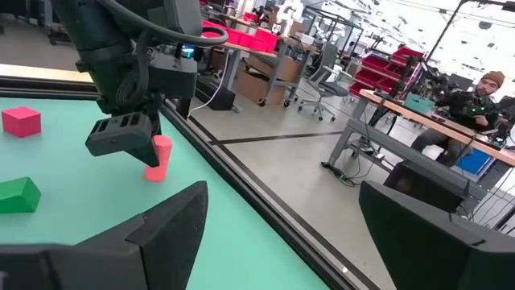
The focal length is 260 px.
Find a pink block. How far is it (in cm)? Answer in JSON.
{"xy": [154, 172], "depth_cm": 35.1}
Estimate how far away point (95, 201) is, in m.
0.29
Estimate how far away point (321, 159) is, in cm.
274.9
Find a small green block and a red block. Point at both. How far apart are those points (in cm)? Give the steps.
Small green block: at (20, 194), depth ≈ 24.5 cm
Red block: at (20, 118), depth ≈ 32.7 cm
Gap across the image ≈ 11.2 cm
Depth gap = 32.7 − 24.5 = 8.2 cm
Straight-line distance = √(gap across the image² + depth gap²) = √(11.2² + 8.2²) = 13.9 cm
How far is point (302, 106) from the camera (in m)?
4.16
